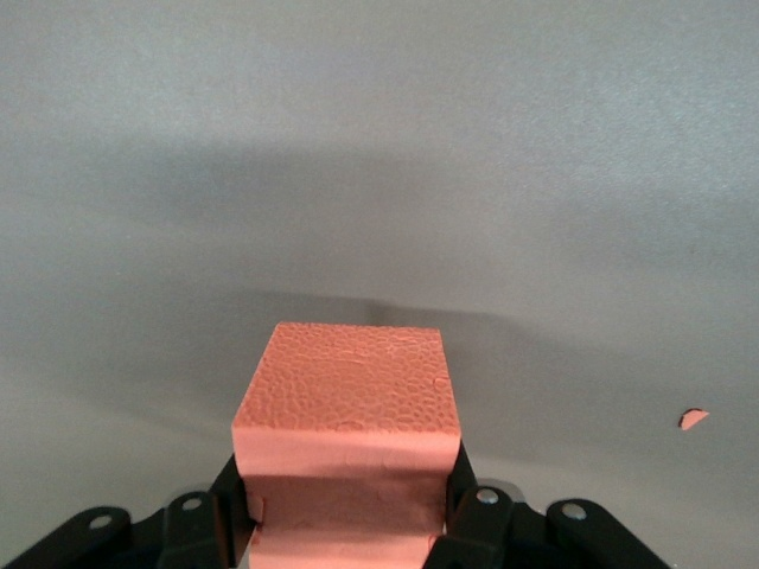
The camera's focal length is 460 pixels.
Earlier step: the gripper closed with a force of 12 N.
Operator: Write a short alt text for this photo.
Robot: A black gripper holds a textured pinkish-orange block above a plain grey surface.
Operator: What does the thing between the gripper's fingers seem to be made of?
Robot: Foam or soft rubber
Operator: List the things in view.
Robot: Pinkish-orange block, black gripper fingers, small pinkish scrap, grey surface
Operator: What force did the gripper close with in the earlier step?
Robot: The gripper closed with a force of 12 N.
Operator: The cube at (344, 445) is how far from the camera?
Robot: About 0.12m.
